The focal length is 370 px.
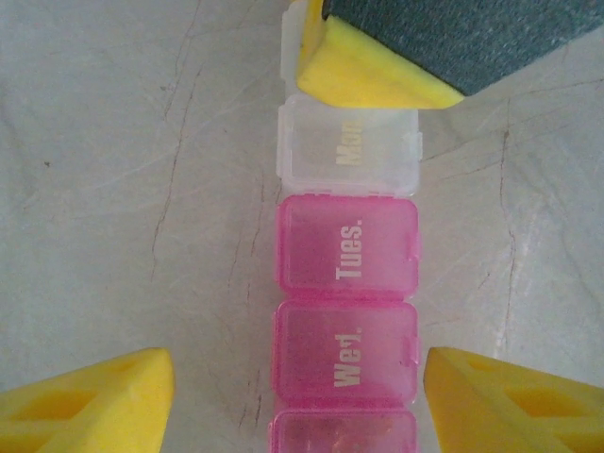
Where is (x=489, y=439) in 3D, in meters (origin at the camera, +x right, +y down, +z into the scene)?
(0.034, 0.037, 0.064)

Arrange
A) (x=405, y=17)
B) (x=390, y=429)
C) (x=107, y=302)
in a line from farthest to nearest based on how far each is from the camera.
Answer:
(x=107, y=302)
(x=390, y=429)
(x=405, y=17)

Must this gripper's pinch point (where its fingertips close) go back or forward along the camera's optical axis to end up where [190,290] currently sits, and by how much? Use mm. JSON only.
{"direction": "forward", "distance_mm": 28}

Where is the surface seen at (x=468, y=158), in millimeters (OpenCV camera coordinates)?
(60, -24, 129)

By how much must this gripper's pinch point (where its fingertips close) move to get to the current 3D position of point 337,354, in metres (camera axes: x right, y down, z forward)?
(0.010, -0.001, 0.006)

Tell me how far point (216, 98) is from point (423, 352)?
11.0 centimetres

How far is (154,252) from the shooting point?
0.398 feet

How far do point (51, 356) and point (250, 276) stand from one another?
0.222 ft

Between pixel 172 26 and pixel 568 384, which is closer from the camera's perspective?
pixel 568 384

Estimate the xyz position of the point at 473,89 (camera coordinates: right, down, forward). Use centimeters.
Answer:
(3.6, -2.8, 7.5)

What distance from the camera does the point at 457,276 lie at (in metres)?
0.125

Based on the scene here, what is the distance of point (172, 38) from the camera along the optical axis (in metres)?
0.128

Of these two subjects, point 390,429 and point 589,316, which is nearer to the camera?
point 390,429

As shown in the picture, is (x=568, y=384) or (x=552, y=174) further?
(x=552, y=174)

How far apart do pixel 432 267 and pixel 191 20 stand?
12.0 cm

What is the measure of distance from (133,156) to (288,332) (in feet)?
0.255

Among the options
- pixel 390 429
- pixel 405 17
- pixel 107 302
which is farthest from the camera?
pixel 107 302

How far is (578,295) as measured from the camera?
4.99 inches

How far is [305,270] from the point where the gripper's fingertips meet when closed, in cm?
2.5

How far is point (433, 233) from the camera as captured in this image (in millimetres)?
126

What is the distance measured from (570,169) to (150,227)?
0.484 feet

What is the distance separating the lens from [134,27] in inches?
5.03

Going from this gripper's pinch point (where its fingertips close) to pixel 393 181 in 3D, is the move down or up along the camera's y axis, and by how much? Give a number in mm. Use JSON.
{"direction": "up", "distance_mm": 48}

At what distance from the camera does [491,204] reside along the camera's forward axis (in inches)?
5.05

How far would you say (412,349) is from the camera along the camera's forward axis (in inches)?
3.94

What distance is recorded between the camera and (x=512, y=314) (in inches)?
4.93
